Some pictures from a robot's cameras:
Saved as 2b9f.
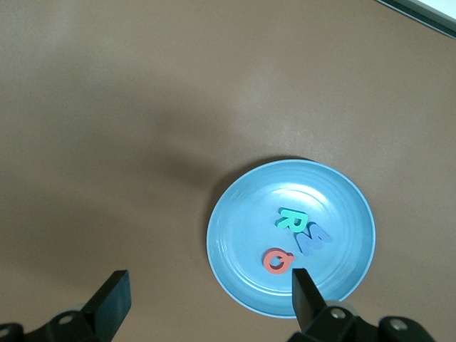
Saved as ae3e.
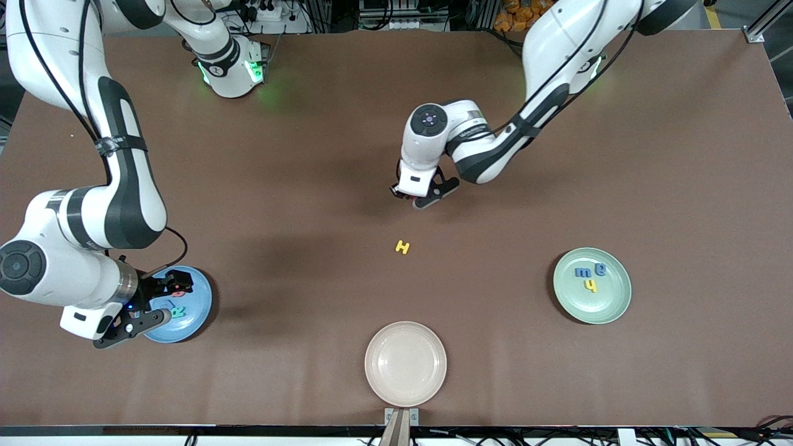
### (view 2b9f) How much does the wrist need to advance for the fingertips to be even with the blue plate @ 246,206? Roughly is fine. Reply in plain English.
17 cm ahead.

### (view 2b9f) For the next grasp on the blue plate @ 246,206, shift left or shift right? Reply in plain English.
It's right for the blue plate @ 246,206.

